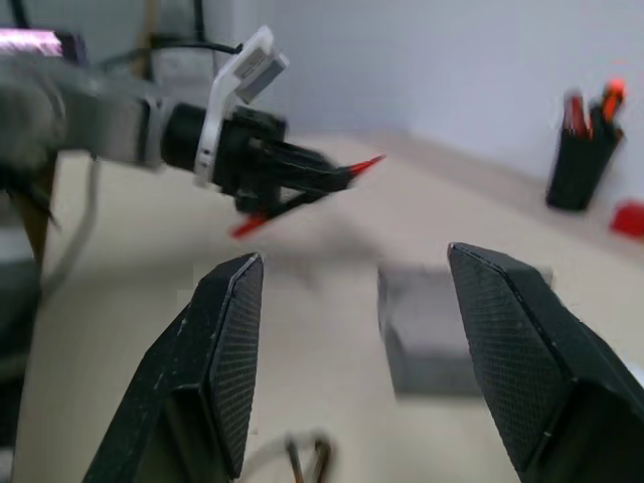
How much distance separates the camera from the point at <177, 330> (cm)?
6.7

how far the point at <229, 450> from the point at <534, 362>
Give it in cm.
5.3

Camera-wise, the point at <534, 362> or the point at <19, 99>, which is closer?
point at <534, 362>

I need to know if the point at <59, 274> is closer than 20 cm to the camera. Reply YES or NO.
NO.

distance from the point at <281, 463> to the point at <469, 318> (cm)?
17.9

